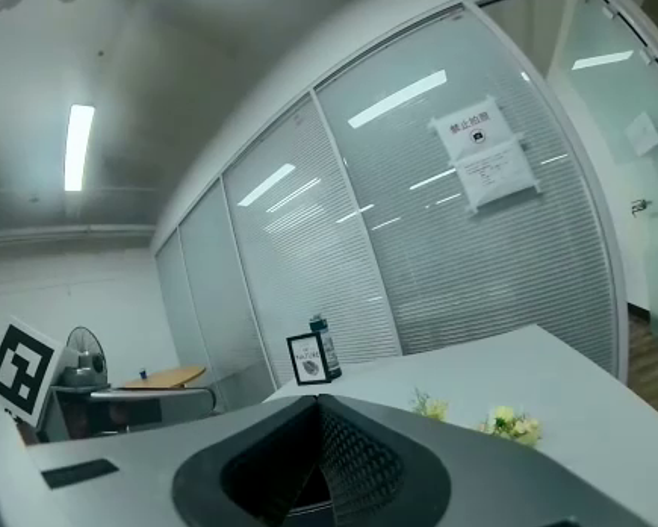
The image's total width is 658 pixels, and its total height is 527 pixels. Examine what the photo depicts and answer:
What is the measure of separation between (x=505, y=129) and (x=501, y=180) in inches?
9.74

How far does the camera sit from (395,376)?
27.00 inches

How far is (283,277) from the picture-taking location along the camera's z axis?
1.59 metres

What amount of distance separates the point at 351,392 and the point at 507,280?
824 mm

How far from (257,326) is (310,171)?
1.25m

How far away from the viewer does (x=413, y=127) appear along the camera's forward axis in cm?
106.0

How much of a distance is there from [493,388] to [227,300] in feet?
6.79

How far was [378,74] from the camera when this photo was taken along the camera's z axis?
1.13 m

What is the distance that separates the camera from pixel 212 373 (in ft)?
7.56

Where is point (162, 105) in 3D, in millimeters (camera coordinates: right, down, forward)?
(-1924, -1917, 2048)

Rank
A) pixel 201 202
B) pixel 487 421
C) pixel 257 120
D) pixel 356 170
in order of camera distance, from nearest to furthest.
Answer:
pixel 487 421
pixel 356 170
pixel 257 120
pixel 201 202

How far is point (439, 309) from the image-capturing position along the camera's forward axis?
1041 millimetres

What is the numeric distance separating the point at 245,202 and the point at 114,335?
287.5cm

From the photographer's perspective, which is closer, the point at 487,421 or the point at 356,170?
the point at 487,421

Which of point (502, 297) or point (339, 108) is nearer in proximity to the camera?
point (502, 297)

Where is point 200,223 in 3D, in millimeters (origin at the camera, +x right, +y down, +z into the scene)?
(-1372, -449, 2241)

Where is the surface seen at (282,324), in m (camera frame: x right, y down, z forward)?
(-0.345, 0.450, 1.617)

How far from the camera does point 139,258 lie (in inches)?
120.72

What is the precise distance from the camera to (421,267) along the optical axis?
3.560 ft

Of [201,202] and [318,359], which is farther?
[201,202]

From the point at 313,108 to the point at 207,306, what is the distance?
208.9cm

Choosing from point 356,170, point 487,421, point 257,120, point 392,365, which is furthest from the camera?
point 257,120

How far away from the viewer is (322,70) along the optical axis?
134.7cm
